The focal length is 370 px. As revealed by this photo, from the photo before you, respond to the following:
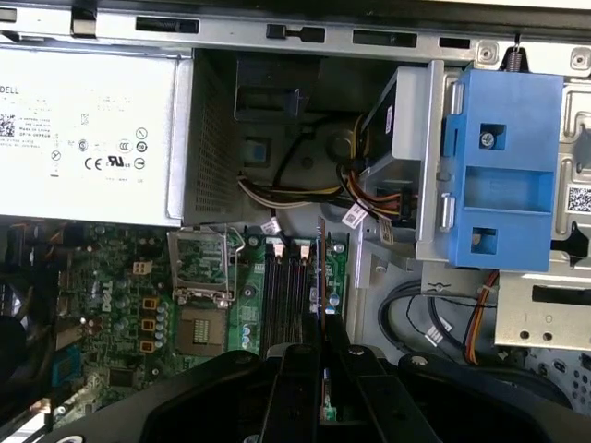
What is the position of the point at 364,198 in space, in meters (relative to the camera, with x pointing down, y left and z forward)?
(-0.020, -0.051, 0.273)

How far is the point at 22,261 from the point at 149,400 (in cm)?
22.5

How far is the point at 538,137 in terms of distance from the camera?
0.15 meters

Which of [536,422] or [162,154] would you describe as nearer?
[536,422]

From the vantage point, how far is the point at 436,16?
14.7 centimetres

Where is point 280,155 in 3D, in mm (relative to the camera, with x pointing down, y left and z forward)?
(-61, 14, 316)

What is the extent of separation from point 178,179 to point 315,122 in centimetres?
17.6

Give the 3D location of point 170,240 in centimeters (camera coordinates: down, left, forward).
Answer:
(1.2, 9.9, 28.6)

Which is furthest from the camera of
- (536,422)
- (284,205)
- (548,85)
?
(284,205)

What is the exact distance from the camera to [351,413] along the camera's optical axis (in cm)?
10.2

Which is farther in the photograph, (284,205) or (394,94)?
(284,205)

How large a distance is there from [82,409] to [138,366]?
63mm

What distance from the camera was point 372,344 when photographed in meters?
0.32

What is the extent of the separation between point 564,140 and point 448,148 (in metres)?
0.05

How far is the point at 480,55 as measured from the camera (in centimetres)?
15.3

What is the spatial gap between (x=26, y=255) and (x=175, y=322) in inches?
4.79

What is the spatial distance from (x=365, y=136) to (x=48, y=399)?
326 mm

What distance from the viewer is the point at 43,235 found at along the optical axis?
0.27 meters

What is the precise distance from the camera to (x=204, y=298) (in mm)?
310

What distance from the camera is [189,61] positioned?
0.539ft

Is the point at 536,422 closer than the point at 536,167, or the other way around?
the point at 536,422

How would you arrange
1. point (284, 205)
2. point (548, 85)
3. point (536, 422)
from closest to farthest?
point (536, 422) < point (548, 85) < point (284, 205)

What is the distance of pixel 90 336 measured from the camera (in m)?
0.32
